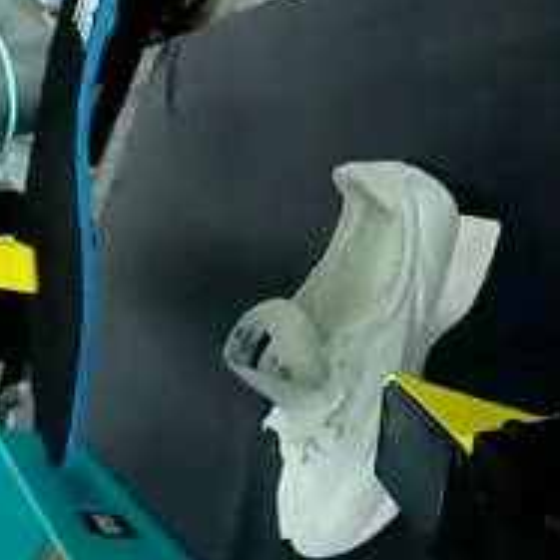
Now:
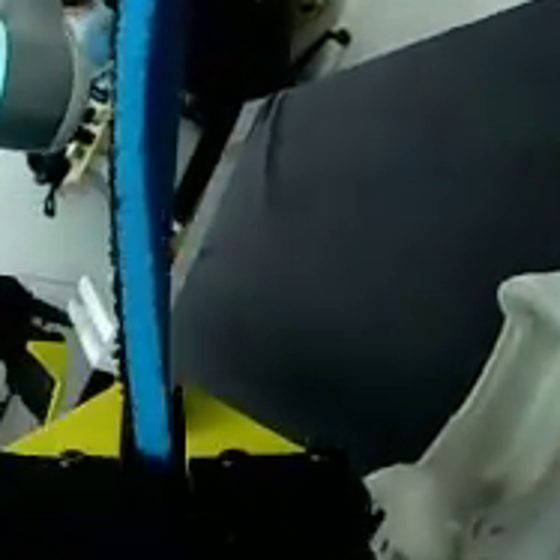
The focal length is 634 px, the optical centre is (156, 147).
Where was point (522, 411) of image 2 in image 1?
[367, 267]
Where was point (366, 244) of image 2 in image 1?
[253, 161]
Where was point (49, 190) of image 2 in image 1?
out of view
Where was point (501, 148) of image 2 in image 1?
[355, 77]
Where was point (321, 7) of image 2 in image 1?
out of view
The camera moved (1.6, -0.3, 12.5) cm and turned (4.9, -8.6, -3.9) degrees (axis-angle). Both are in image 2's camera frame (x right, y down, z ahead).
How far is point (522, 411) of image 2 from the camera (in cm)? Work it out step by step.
Match in image 1: (367, 267)
Lens distortion: too large to triangulate
Estimated depth ≈ 24.8 cm
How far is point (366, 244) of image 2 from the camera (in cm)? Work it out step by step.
Match in image 1: (253, 161)
Lens distortion: too large to triangulate
Estimated depth ≈ 57.3 cm
